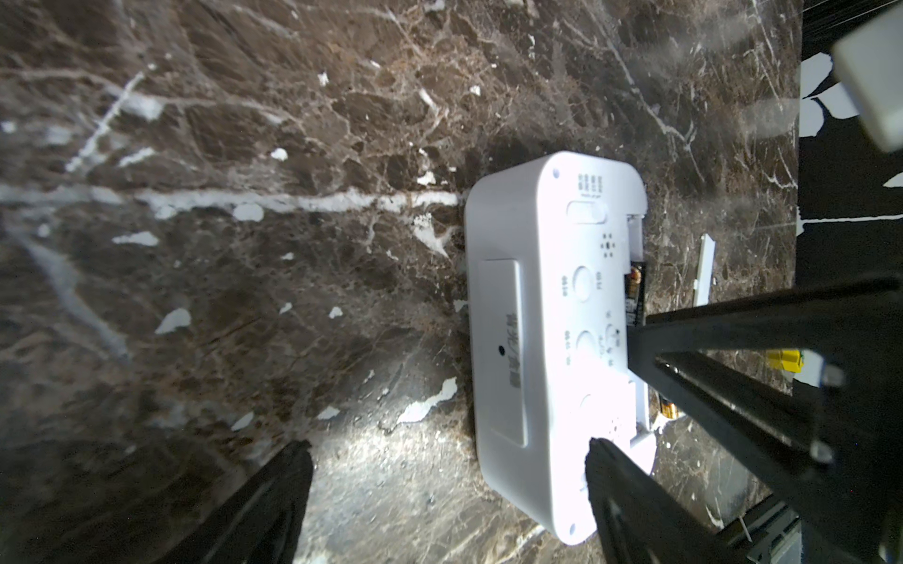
### Moving straight at a fixed speed, which of the alarm at x=537, y=317 or the white cover strip at x=704, y=269 would take the camera fewer seconds to touch?
the alarm

### If the right side of the image is trimmed away right up to the gripper, is the white cover strip at x=704, y=269 removed?
yes

### Suppose the white cover strip at x=704, y=269 is pushed on its left side, camera view. Does it slide toward the alarm at x=537, y=317?
no

